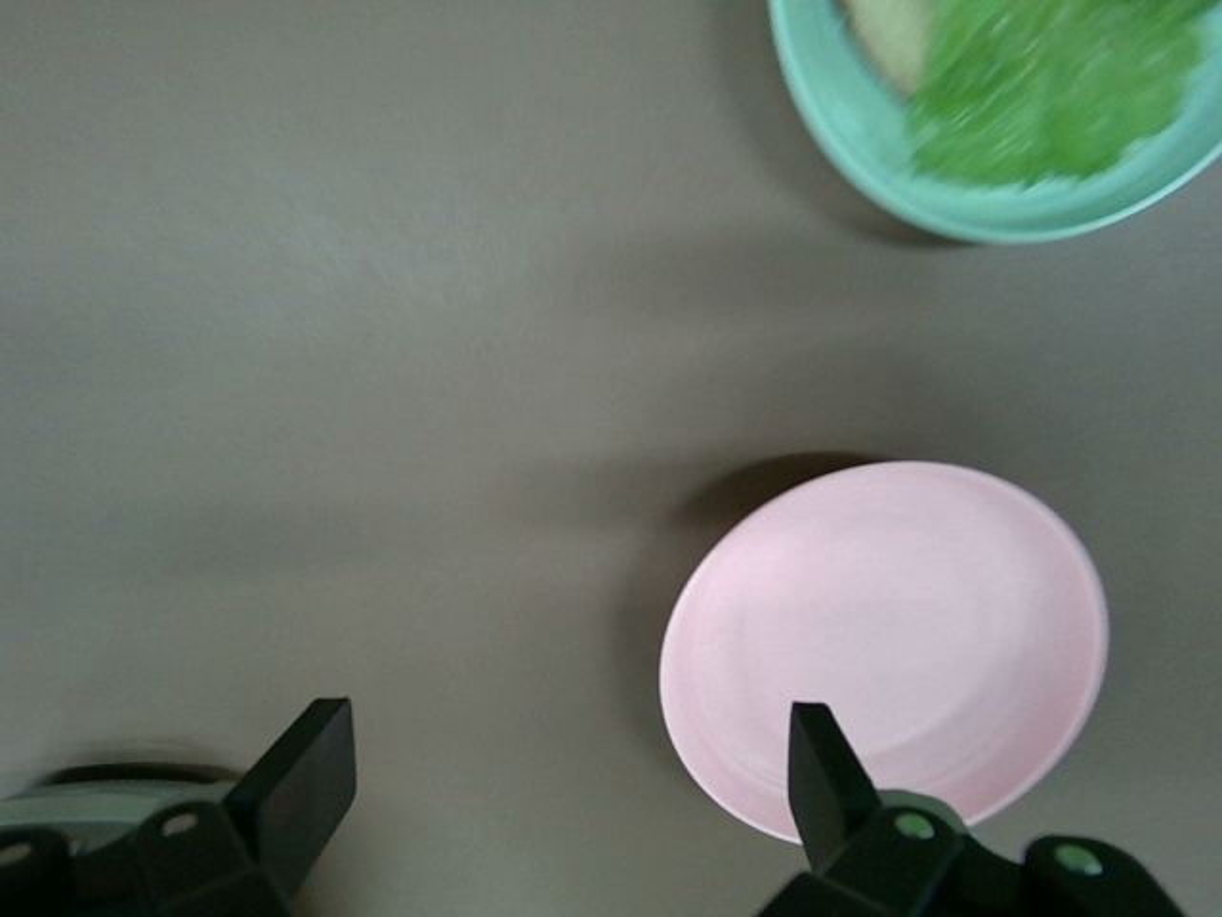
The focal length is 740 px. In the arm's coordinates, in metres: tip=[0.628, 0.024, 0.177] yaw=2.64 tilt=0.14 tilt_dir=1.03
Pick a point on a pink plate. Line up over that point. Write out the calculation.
Pink plate: at (919, 597)
Going straight down, the gripper lands at: (595, 516)
Error right in the image ≈ 0.152 m
Error up in the image ≈ -0.043 m
Image right, in the arm's axes = (cos(yaw), sin(yaw)) = (cos(2.64), sin(2.64)) = (-0.877, 0.481)
Image up, in the arm's axes = (-sin(yaw), cos(yaw)) = (-0.481, -0.877)
Move = error right × image right + error up × image up = 0.152 × (-0.877, 0.481) + (-0.043) × (-0.481, -0.877) = (-0.113, 0.111) m
New position = tip + move = (0.628, 0.024) + (-0.113, 0.111) = (0.515, 0.135) m
Distance to move = √((-0.113)² + 0.111²) = 0.158 m
Lined up before the move (within 0.02 m)? 0.158 ≥ 0.02, so no
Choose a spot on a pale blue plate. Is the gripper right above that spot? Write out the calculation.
Pale blue plate: at (854, 115)
Going straight down, the gripper lands at: (595, 516)
Error right in the image ≈ 0.105 m
Error up in the image ≈ 0.164 m
Image right, in the arm's axes = (cos(yaw), sin(yaw)) = (cos(2.64), sin(2.64)) = (-0.877, 0.481)
Image up, in the arm's axes = (-sin(yaw), cos(yaw)) = (-0.481, -0.877)
Move = error right × image right + error up × image up = 0.105 × (-0.877, 0.481) + 0.164 × (-0.481, -0.877) = (-0.171, -0.093) m
New position = tip + move = (0.628, 0.024) + (-0.171, -0.093) = (0.457, -0.069) m
Distance to move = √((-0.171)² + (-0.093)²) = 0.195 m
Lined up (within 0.02 m)? 0.195 ≥ 0.02, so no
